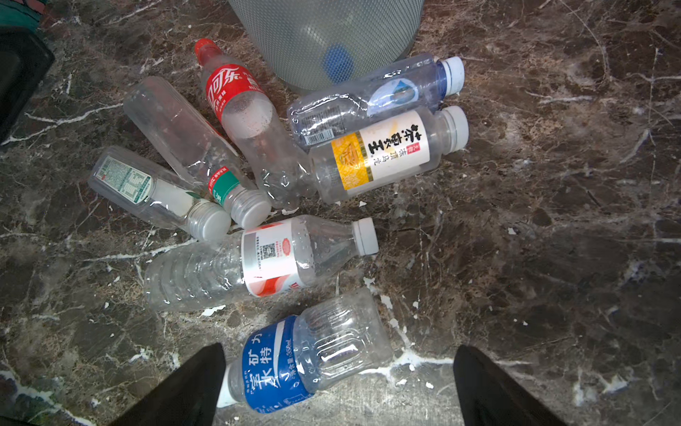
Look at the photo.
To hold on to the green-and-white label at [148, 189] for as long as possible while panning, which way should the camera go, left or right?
Left
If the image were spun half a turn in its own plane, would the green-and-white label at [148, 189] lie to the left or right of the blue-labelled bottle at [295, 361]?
Right
